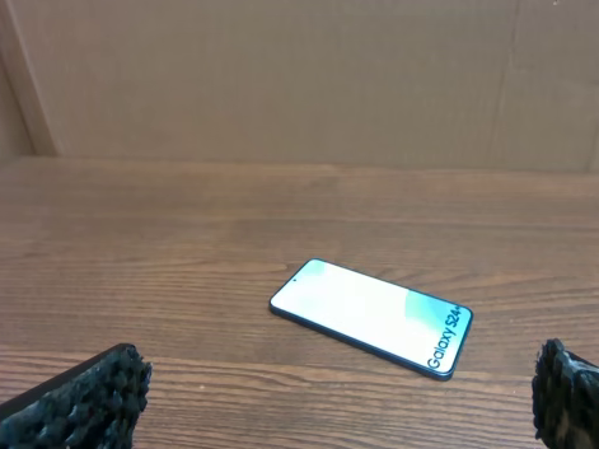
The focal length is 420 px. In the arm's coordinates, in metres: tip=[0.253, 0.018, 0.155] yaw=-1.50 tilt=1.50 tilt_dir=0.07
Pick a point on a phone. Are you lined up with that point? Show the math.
Phone: at (370, 314)
Going straight down, the gripper lands: below the picture
Error right in the picture ≈ 0.022 m
Error up in the picture ≈ 0.189 m
Picture right, in the arm's axes = (cos(yaw), sin(yaw)) = (cos(-1.50), sin(-1.50)) = (0.071, -0.997)
Picture up, in the arm's axes = (-sin(yaw), cos(yaw)) = (0.997, 0.071)
Move = error right × picture right + error up × picture up = 0.022 × (0.071, -0.997) + 0.189 × (0.997, 0.071) = (0.190, -0.009) m
Goal = tip + move = (0.253, 0.018) + (0.190, -0.009) = (0.443, 0.009) m
Length of the move = √(0.190² + (-0.009)²) = 0.190 m
Lined up (within 0.02 m)? 0.190 ≥ 0.02, so no
